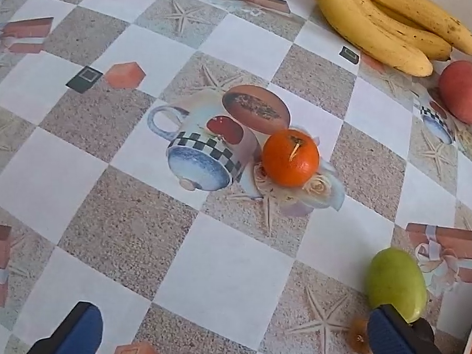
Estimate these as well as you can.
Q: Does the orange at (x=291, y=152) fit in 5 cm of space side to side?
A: yes
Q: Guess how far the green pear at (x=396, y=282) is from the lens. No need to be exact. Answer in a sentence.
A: It's about 17 cm away.
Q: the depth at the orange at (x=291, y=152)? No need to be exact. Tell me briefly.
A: Somewhere near 19 cm.
